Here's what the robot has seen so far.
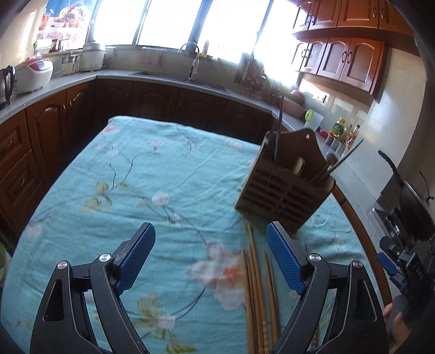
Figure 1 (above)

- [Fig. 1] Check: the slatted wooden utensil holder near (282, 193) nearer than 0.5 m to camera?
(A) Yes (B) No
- (A) Yes
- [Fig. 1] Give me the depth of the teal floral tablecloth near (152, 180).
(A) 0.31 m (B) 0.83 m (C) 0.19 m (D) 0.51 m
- (A) 0.31 m
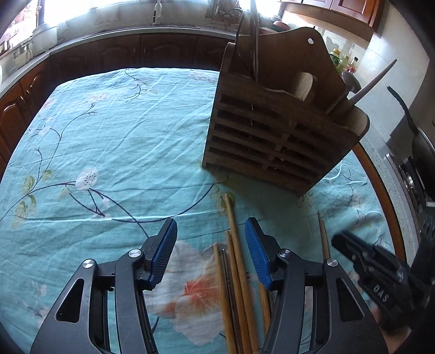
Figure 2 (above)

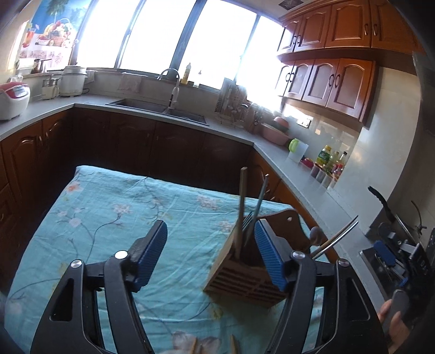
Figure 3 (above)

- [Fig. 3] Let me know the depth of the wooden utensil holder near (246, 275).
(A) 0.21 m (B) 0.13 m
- (A) 0.21 m
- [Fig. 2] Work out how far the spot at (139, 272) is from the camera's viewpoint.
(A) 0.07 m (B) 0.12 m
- (A) 0.07 m
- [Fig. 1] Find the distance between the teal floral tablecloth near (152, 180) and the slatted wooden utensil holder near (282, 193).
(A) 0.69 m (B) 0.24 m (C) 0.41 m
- (B) 0.24 m
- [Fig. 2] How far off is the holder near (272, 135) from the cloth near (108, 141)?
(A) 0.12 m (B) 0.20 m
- (B) 0.20 m
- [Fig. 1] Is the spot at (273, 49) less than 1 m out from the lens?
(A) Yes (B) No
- (B) No
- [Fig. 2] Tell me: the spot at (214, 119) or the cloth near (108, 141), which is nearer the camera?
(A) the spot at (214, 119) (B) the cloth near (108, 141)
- (A) the spot at (214, 119)
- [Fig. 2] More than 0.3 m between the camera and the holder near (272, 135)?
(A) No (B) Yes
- (A) No
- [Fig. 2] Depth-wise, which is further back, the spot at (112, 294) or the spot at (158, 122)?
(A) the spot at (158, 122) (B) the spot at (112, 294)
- (A) the spot at (158, 122)
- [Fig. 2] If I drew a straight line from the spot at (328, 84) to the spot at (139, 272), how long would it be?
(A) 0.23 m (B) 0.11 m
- (A) 0.23 m
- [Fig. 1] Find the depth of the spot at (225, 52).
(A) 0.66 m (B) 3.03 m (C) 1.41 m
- (C) 1.41 m
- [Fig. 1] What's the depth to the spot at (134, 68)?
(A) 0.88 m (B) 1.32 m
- (B) 1.32 m
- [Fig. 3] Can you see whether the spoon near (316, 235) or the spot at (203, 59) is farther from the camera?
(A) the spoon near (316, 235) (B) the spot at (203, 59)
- (B) the spot at (203, 59)
